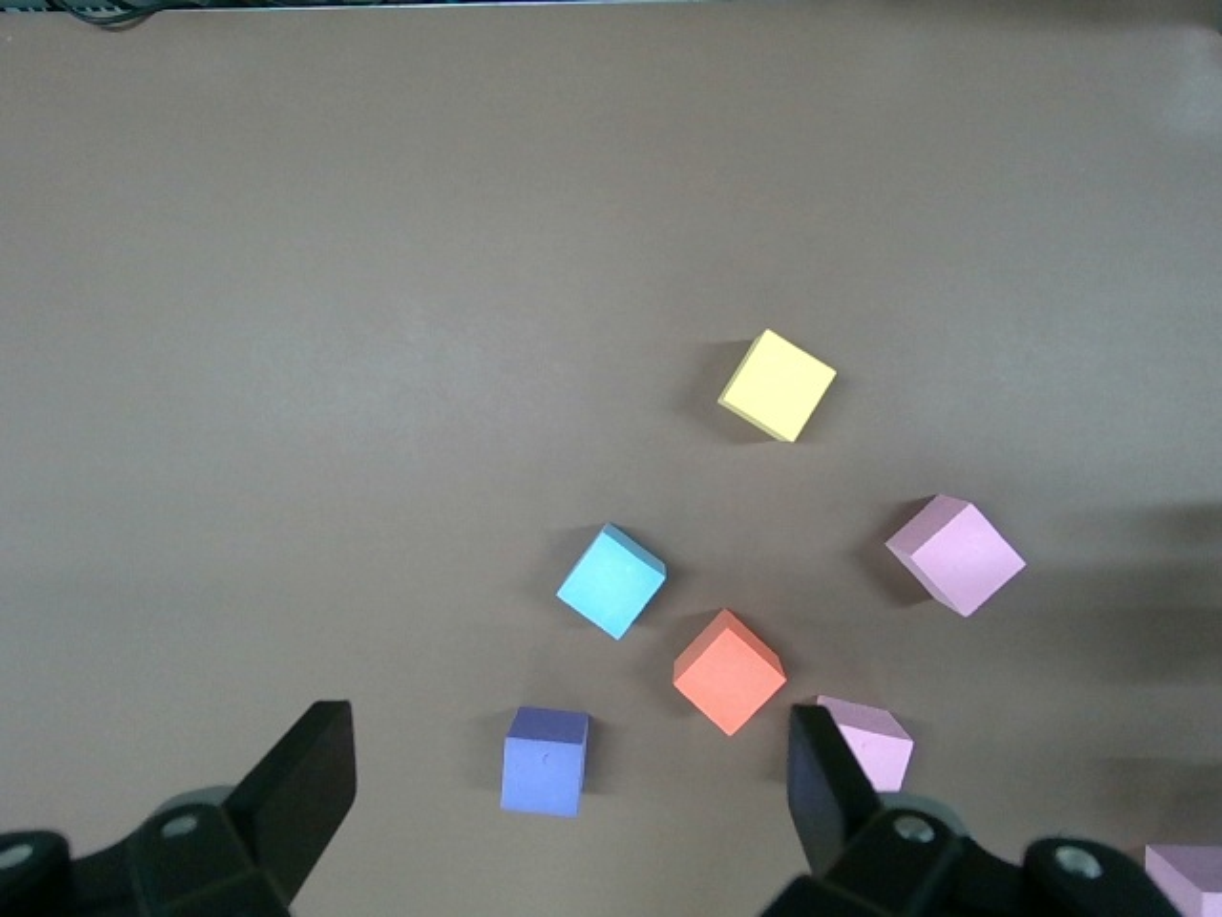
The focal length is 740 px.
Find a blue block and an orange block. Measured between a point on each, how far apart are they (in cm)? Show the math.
Blue block: at (617, 574), depth ≈ 56.0 cm
Orange block: at (728, 673), depth ≈ 55.9 cm
Gap across the image ≈ 11.2 cm
Depth gap = 56.0 - 55.9 = 0.1 cm
Total distance = √(gap across the image² + depth gap²) = √(11.2² + 0.1²) = 11.2 cm
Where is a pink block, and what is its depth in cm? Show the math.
Location: (948, 545)
Opposite edges: (919, 514), (993, 594)
Span in pixels = √((993 - 919)² + (594 - 514)²) = 109 px
True span ≈ 7.8 cm
Distance = focal length × true span / span in pixels = 740 × 7.8 / 109 = 53.0 cm
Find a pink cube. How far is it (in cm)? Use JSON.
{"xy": [1186, 874], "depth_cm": 57.4}
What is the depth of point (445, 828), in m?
0.642
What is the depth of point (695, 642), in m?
0.604
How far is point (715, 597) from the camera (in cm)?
61.7
